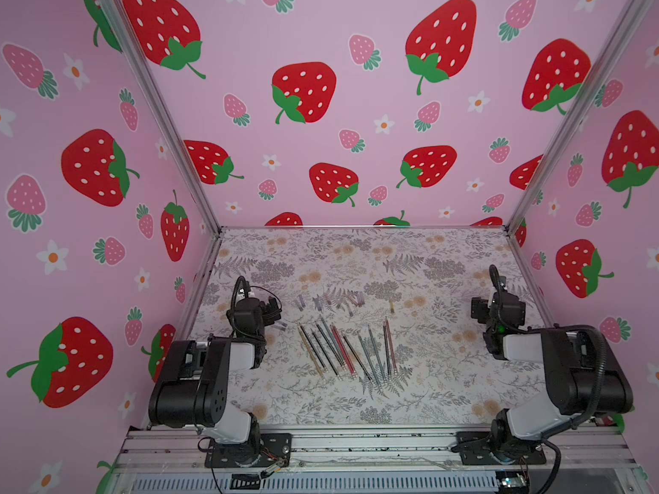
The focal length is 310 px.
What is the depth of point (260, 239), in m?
1.21
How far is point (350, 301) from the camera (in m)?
1.03
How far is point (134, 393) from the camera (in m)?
0.80
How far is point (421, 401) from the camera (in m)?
0.83
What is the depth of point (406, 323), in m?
0.98
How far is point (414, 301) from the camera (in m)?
1.03
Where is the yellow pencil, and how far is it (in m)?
(303, 336), 0.949 m
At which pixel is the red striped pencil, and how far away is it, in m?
(350, 364), 0.890 m
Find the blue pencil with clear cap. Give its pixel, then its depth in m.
(339, 354), 0.910 m
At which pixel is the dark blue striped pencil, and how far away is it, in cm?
(312, 332), 95.8 cm
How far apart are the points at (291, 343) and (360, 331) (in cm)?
21.3
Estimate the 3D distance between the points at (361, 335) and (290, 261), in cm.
38.8
